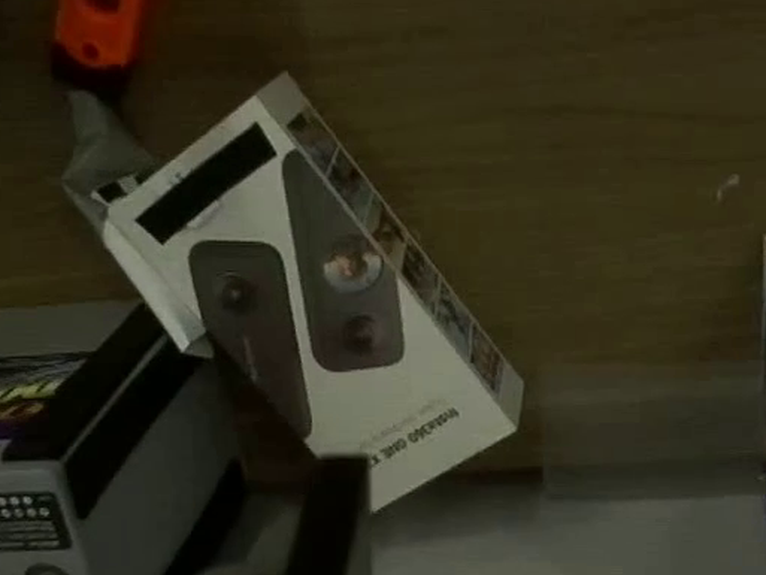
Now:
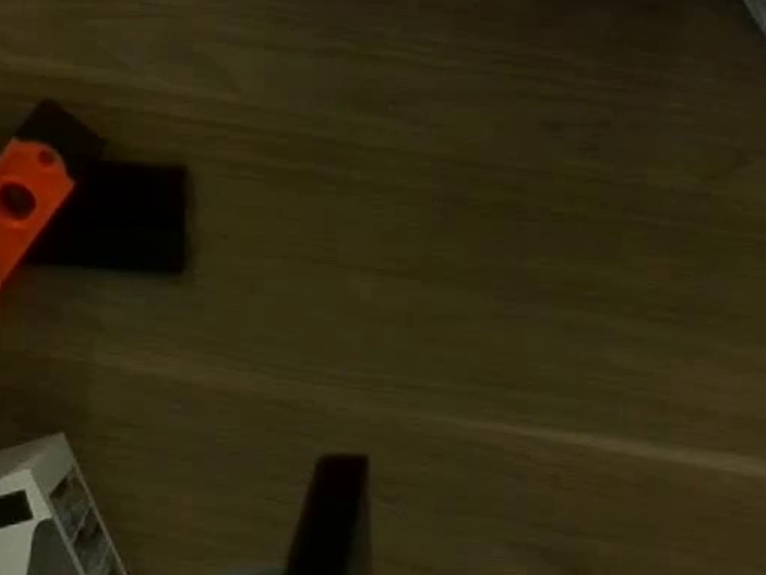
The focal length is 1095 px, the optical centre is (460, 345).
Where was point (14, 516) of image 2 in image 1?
[257, 156]
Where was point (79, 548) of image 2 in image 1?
[339, 185]
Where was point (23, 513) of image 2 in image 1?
[265, 150]
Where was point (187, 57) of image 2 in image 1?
out of view
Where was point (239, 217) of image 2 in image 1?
out of view
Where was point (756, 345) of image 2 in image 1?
out of view
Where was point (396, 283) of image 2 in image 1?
out of view
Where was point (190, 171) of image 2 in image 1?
out of view
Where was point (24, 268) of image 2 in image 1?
out of view
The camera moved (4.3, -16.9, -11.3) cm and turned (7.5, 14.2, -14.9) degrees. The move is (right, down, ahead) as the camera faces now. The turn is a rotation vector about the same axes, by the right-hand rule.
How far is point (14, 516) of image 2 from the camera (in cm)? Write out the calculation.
In image 1: (257, 156)
Lens distortion: small
Corrected for the turn = (257, 156) rotated by (-7.5, -14.2, 14.9) degrees = (8, 207)
Disparity in y = 207 - 516 = -309 px
Pixels from centre = 207 - 345 = -138 px
Depth = (focal length × move down - pixels from centre × move ahead) / disparity = (1095 × (-16.9) - (-138) × (-11.3)) / (-309) = (-18505.5 - 1559.4) / (-309) = -20064.9 / (-309) = 64.9 cm
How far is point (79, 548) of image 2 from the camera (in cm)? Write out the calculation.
In image 1: (339, 185)
Lens distortion: small
Corrected for the turn = (339, 185) rotated by (-7.5, -14.2, 14.9) degrees = (86, 261)
Disparity in y = 261 - 548 = -287 px
Pixels from centre = 261 - 345 = -84 px
Depth = (focal length × move down - pixels from centre × move ahead) / disparity = (1095 × (-16.9) - (-84) × (-11.3)) / (-287) = (-18505.5 - 949.2) / (-287) = -19454.7 / (-287) = 67.8 cm
